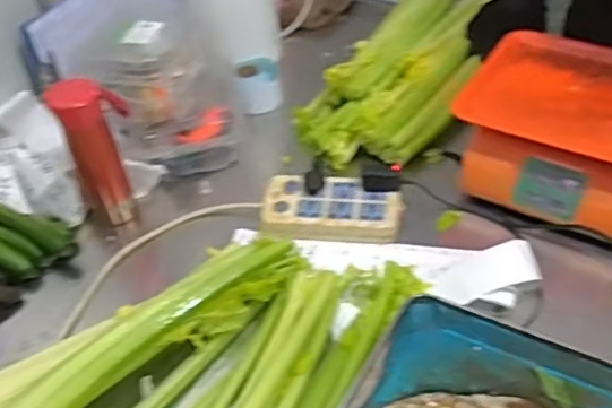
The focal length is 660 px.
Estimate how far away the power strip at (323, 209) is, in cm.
89.8
